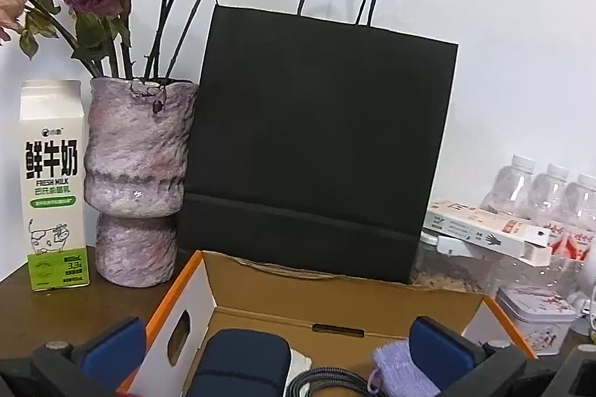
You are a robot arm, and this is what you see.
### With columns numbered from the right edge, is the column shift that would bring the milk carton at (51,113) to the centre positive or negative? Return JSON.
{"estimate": "negative"}

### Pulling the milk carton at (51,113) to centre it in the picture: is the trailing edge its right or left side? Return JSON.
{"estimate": "left"}

